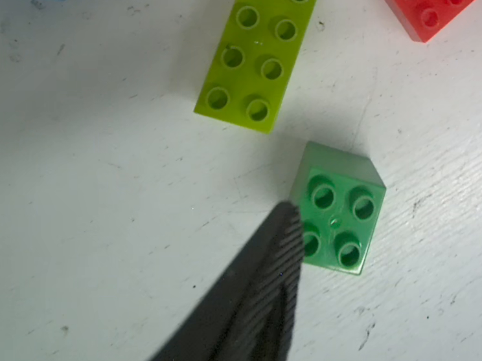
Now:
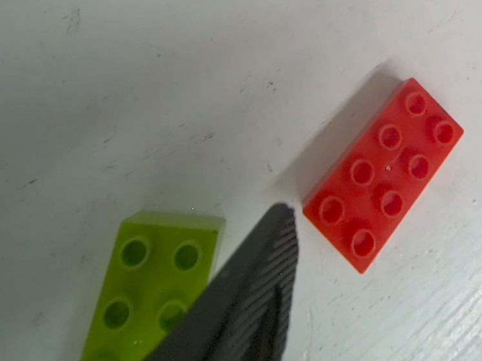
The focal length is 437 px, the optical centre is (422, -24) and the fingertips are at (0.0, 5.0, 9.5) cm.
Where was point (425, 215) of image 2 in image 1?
[474, 22]
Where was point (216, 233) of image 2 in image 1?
out of view
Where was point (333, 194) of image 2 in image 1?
out of view
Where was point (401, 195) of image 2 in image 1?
out of view
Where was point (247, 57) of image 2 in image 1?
out of view
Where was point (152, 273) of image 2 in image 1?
out of view
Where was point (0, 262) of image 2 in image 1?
out of view
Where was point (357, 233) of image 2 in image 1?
[425, 10]
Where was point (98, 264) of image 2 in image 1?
out of view
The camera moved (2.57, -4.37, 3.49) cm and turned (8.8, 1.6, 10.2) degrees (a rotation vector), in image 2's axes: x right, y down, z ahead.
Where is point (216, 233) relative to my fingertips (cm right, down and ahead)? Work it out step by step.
In image 1: out of view, so can't triangulate
Depth ≈ 15.1 cm
Right of the camera ≈ -7.1 cm
Down from the camera ≈ 8.4 cm
From the fingertips = (right, down, depth) - fingertips = (-7.1, 8.4, 15.1) - (0.0, 5.0, 9.5) = (-7.1, 3.4, 5.6) cm
Between the fingers? no
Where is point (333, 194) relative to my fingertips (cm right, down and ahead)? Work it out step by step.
In image 1: out of view, so can't triangulate
Depth ≈ 16.5 cm
Right of the camera ≈ -3.4 cm
Down from the camera ≈ 7.7 cm
From the fingertips = (right, down, depth) - fingertips = (-3.4, 7.7, 16.5) - (0.0, 5.0, 9.5) = (-3.4, 2.7, 7.0) cm
Between the fingers? no
